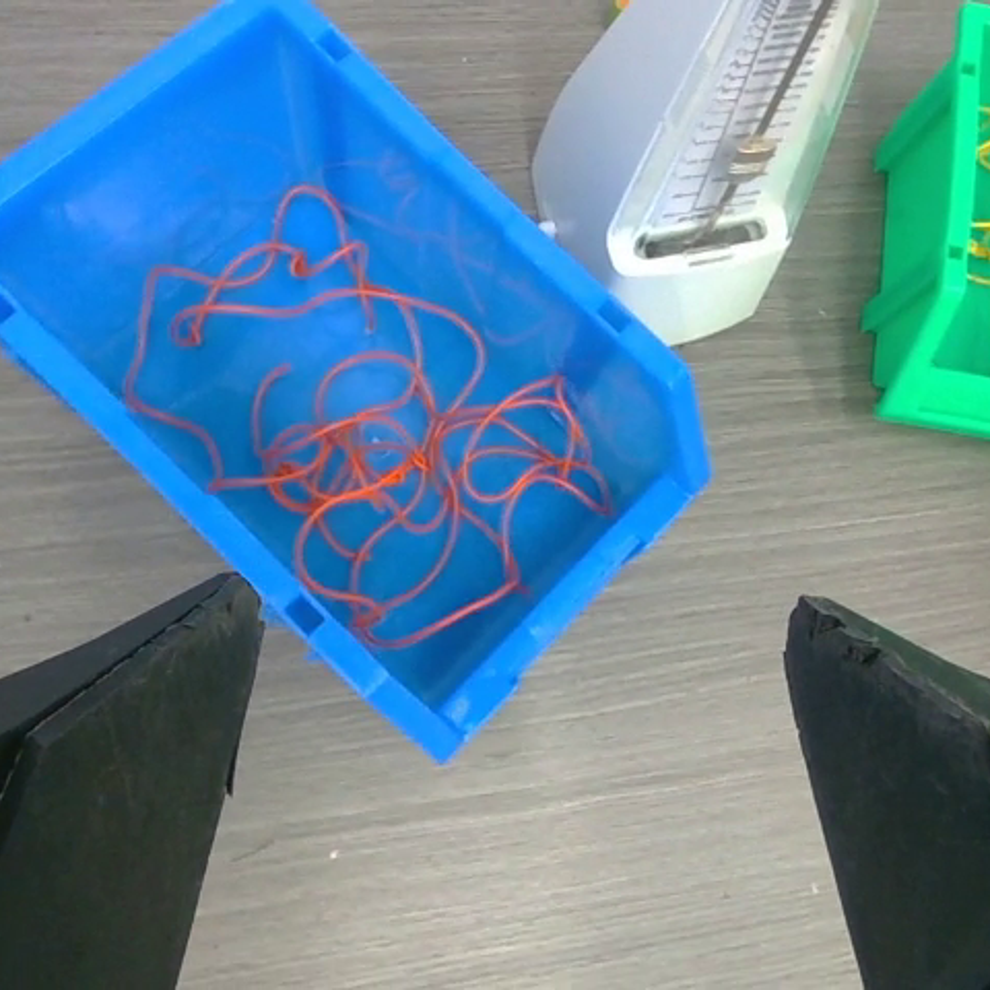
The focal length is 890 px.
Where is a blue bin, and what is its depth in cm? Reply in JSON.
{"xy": [180, 166], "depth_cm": 33.2}
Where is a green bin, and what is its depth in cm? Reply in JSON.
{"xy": [922, 310], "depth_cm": 38.0}
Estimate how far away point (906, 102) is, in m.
0.471
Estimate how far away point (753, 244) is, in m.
0.367
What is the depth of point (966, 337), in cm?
44.3
